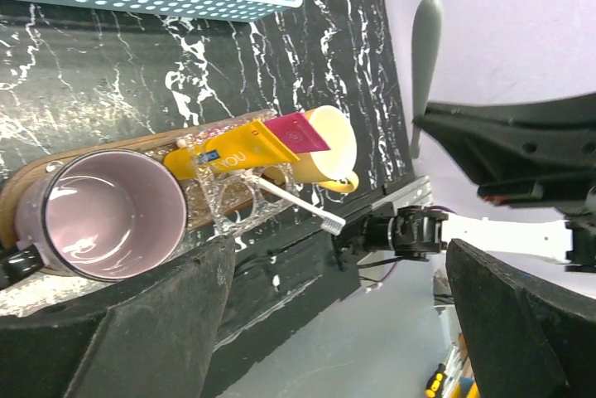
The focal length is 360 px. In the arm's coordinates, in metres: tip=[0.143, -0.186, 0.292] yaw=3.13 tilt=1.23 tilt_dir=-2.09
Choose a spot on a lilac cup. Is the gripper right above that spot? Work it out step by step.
Lilac cup: pixel (108, 215)
Going straight down, the gripper lands at: (100, 239)
Offset right in the picture ≈ 0.004 m
Offset up in the picture ≈ 0.019 m
Picture right, in the arm's axes = (cos(yaw), sin(yaw)) = (cos(3.13), sin(3.13)) = (-1.000, 0.012)
Picture up, in the arm's axes = (-sin(yaw), cos(yaw)) = (-0.012, -1.000)
Move = offset right * picture right + offset up * picture up = 0.004 * (-1.000, 0.012) + 0.019 * (-0.012, -1.000) = (-0.004, -0.019) m
Target = tip + move = (0.143, -0.186) + (-0.004, -0.019) = (0.139, -0.205) m
Distance to move = sqrt((-0.004)^2 + (-0.019)^2) = 0.019 m
Lined up (within 0.02 m)? 0.019 < 0.02, so yes
